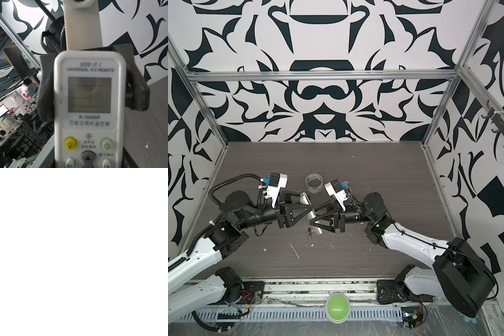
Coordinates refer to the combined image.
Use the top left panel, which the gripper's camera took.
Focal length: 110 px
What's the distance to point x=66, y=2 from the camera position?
0.111 meters
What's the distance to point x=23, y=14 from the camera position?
0.653 meters
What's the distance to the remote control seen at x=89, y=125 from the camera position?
0.071 meters
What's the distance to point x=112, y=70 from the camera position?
0.070 meters
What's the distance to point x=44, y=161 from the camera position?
0.069 meters
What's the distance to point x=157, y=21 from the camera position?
0.533 meters
